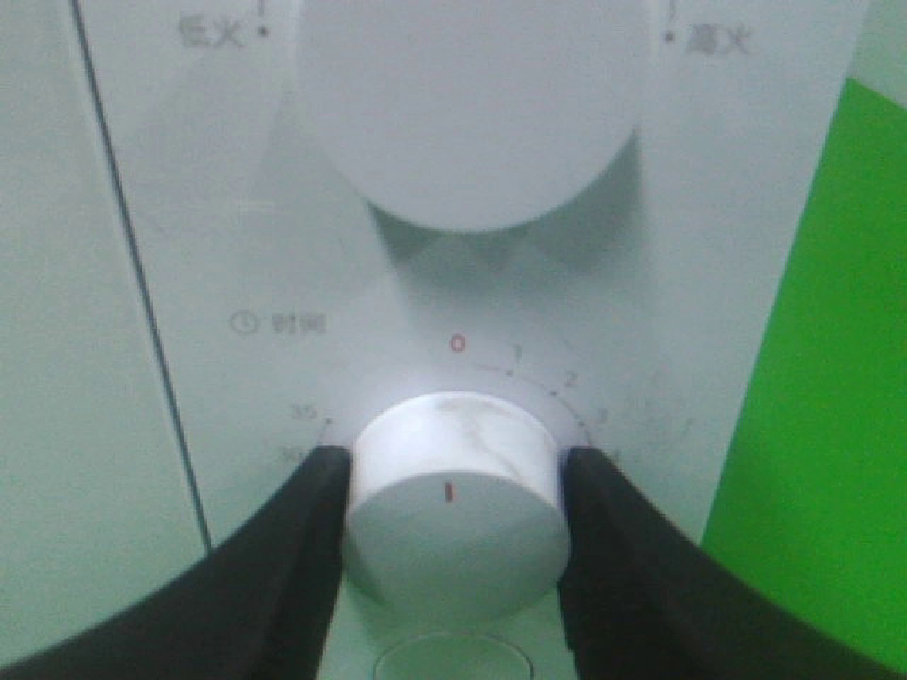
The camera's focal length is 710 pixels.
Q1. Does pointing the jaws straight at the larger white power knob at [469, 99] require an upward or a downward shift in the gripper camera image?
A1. Up

